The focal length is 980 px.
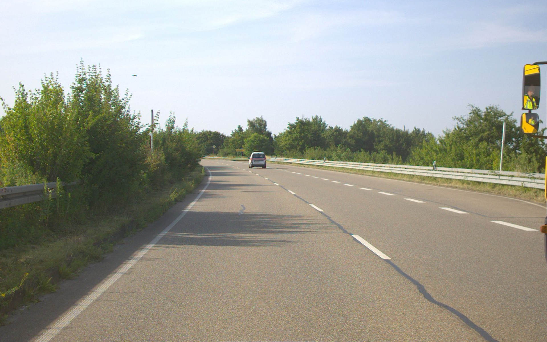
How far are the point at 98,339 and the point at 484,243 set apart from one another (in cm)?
1003

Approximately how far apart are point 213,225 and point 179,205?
7.44 m

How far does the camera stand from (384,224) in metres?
21.1

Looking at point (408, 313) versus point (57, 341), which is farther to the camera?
point (408, 313)

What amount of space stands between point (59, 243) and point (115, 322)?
5435mm

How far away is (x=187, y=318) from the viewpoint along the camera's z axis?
9.01 metres

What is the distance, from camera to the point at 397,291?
1091 cm

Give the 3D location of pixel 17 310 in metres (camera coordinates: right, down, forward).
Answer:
(-2.47, 1.38, 9.47)

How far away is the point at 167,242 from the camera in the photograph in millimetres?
16757

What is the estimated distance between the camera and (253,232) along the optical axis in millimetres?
18822

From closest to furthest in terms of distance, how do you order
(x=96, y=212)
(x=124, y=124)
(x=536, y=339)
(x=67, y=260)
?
(x=536, y=339) < (x=67, y=260) < (x=96, y=212) < (x=124, y=124)

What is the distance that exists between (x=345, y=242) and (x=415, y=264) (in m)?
3.40

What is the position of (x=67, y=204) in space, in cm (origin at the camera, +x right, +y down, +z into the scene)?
(-343, 61, 1638)

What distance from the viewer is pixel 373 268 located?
13.0 m

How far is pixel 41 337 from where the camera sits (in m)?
8.24

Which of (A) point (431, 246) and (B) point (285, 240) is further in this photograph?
(B) point (285, 240)

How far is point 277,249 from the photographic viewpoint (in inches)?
615

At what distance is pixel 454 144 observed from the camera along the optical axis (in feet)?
225

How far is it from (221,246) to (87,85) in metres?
6.27

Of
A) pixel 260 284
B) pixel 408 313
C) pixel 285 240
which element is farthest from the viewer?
pixel 285 240

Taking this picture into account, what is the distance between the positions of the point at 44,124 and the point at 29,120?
524 mm

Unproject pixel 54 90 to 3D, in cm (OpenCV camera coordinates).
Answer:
(-407, -144, 1829)

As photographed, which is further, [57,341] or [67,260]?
[67,260]
